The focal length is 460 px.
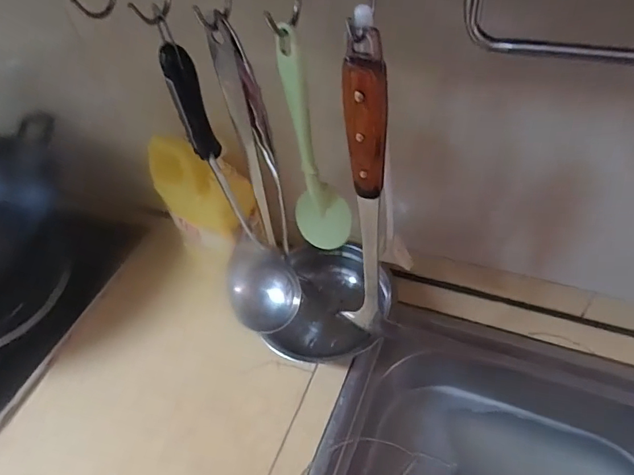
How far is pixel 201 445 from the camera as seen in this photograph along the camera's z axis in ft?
1.76

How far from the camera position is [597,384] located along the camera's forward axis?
0.55 m

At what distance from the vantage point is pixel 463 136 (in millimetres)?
455

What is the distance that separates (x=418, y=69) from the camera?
1.395 ft

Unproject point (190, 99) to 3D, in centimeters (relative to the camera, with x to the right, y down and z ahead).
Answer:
(-9.5, -10.3, 34.1)

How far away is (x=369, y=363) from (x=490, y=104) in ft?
1.11

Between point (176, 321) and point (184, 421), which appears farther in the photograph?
point (176, 321)

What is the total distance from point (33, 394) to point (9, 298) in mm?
166

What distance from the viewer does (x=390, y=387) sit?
622 mm

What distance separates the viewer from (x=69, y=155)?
2.370 ft

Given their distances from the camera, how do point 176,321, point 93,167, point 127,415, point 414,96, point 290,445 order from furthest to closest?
1. point 93,167
2. point 176,321
3. point 127,415
4. point 290,445
5. point 414,96

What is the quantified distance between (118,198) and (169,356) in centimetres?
28.8

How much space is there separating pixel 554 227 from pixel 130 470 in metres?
0.55

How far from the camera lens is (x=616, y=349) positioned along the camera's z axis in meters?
0.53

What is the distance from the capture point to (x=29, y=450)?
0.55 metres

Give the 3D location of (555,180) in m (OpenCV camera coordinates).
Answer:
(0.241, -0.058, 0.461)

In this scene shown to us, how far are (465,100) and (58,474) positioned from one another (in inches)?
23.84

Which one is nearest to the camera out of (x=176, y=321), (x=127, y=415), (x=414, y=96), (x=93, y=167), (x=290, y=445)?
(x=414, y=96)

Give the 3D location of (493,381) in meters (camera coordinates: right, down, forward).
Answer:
(0.237, 0.194, 0.615)

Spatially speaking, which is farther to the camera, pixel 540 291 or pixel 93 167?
pixel 93 167

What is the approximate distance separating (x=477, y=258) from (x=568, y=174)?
14.4 centimetres

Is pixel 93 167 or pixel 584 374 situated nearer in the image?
pixel 584 374

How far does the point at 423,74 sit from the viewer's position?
42.7cm
